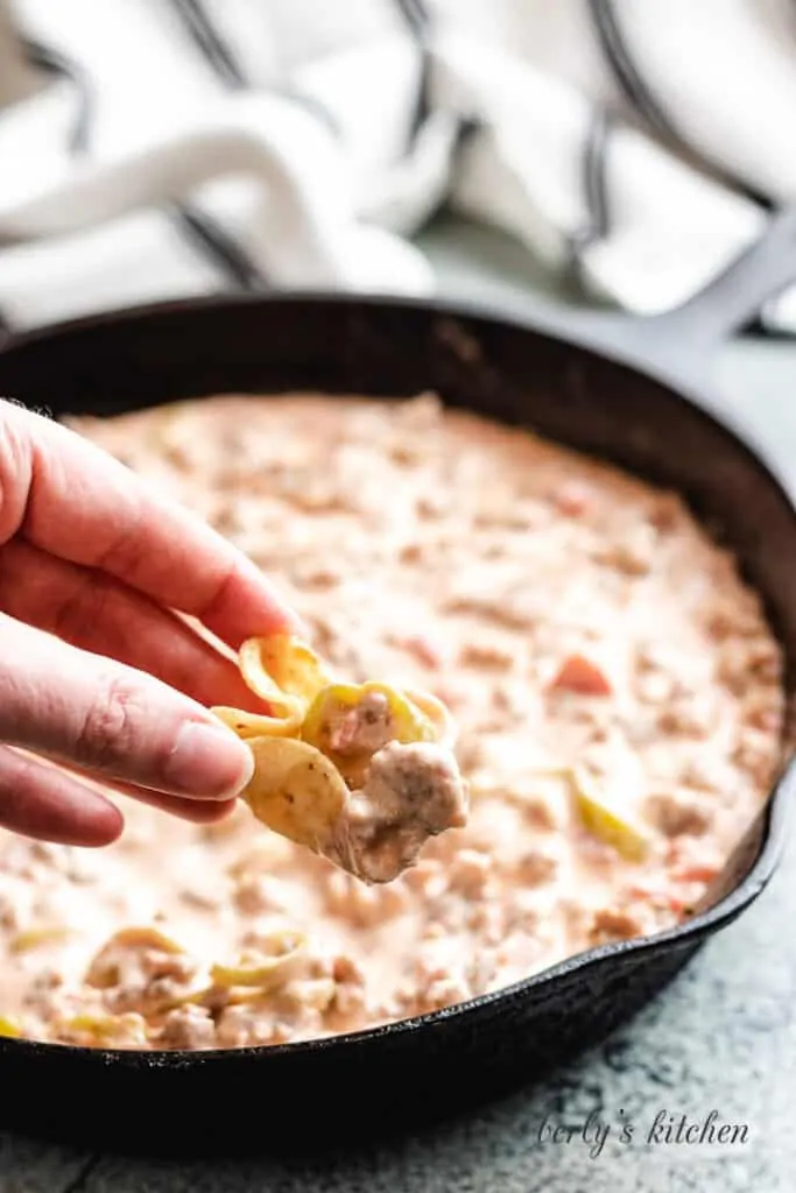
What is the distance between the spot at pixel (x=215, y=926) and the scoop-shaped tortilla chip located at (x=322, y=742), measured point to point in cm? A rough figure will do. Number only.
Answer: 8
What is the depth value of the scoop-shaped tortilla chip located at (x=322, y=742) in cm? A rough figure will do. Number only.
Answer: 47
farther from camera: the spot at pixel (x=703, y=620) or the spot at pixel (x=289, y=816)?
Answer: spot at pixel (x=703, y=620)
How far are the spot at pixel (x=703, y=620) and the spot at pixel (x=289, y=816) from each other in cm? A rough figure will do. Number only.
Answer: 18
